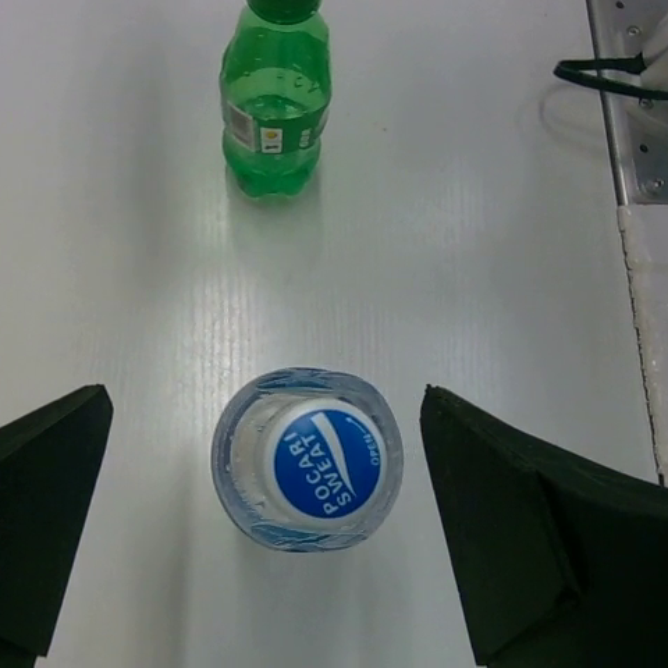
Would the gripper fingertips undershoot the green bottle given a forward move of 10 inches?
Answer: nope
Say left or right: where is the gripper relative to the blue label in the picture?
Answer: left
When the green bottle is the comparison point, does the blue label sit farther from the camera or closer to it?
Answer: closer
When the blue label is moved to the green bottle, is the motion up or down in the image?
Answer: up
